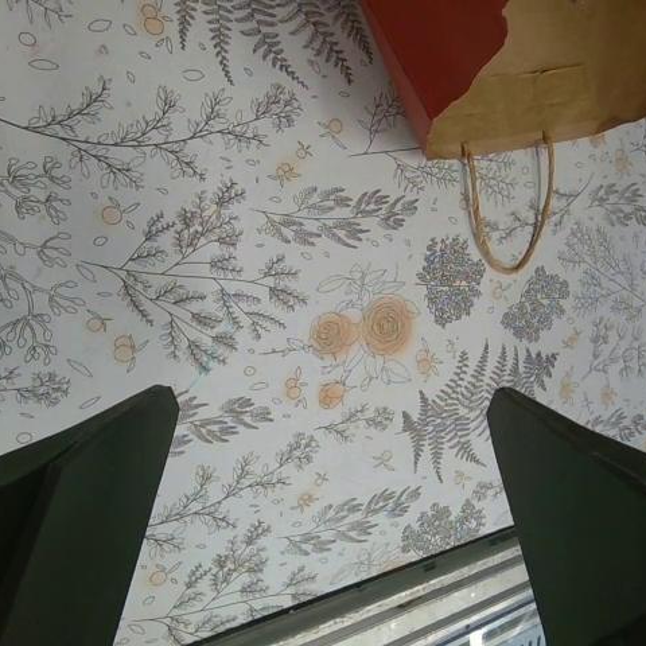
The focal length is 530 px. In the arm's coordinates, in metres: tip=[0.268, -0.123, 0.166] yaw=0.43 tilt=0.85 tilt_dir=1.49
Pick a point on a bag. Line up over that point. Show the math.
Bag: at (458, 86)
Where the gripper would land: (194, 325)
Offset right in the image ≈ 0.087 m
Offset up in the image ≈ 0.109 m
Image right, in the arm's axes = (cos(yaw), sin(yaw)) = (cos(0.43), sin(0.43)) = (0.909, 0.417)
Image up, in the arm's axes = (-sin(yaw), cos(yaw)) = (-0.417, 0.909)
Move = offset right × image right + offset up × image up = 0.087 × (0.909, 0.417) + 0.109 × (-0.417, 0.909) = (0.034, 0.135) m
New position = tip + move = (0.268, -0.123) + (0.034, 0.135) = (0.302, 0.012) m
Length of the move = √(0.034² + 0.135²) = 0.139 m
Lined up before the move (within 0.02 m)? 0.139 ≥ 0.02, so no
